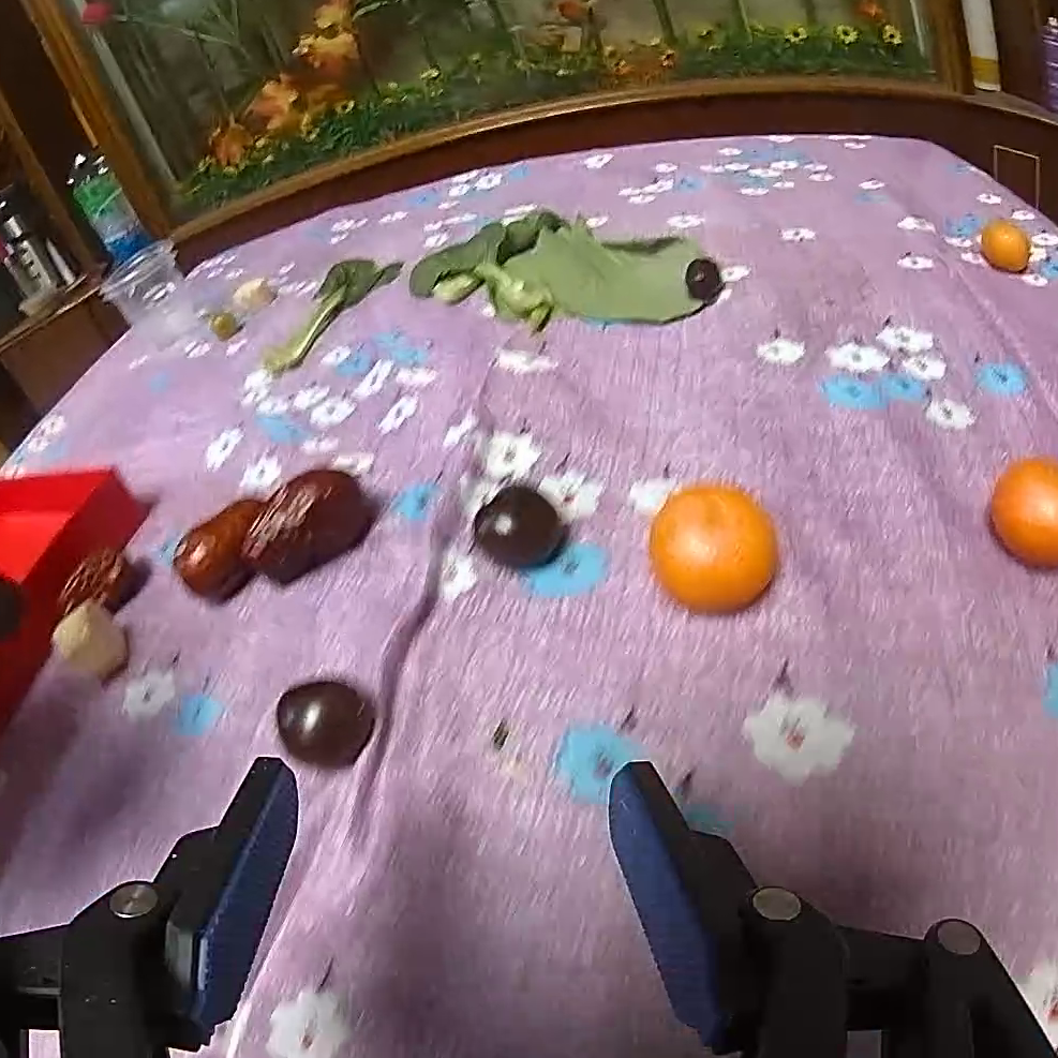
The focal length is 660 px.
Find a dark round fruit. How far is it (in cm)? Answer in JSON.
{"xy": [522, 531], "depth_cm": 20.0}
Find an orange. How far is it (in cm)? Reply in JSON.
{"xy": [713, 535], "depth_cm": 16.1}
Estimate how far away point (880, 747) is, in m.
0.134
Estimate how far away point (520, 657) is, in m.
0.189
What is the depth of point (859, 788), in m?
0.130
